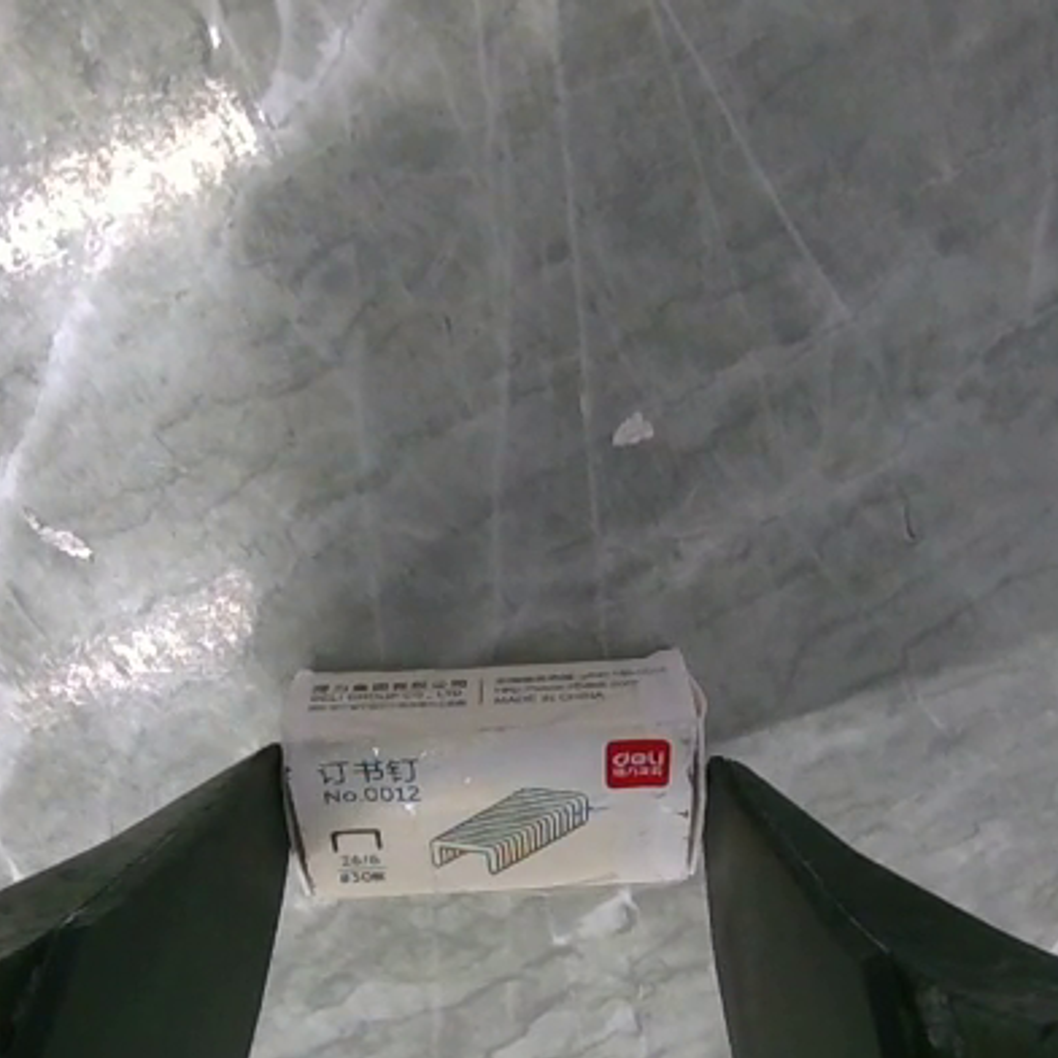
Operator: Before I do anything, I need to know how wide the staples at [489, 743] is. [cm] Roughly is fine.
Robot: I'd put it at 3 cm.
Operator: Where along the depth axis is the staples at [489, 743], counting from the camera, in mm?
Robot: Roughly 136 mm from the viewpoint.
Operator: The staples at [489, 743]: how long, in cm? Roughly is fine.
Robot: Best guess, 5 cm.
